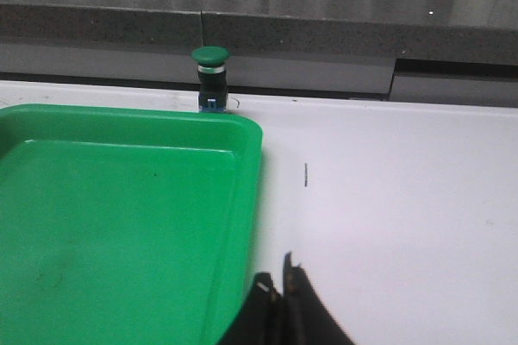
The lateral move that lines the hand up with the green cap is 7.0cm left.
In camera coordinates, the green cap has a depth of 42.0cm.
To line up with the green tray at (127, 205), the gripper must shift left.
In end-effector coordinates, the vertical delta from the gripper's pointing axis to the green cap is 4.5cm up.
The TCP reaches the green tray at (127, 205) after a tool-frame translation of 12.3cm left, 6.4cm down and 22.0cm forward.
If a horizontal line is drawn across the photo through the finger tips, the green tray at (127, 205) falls above it.
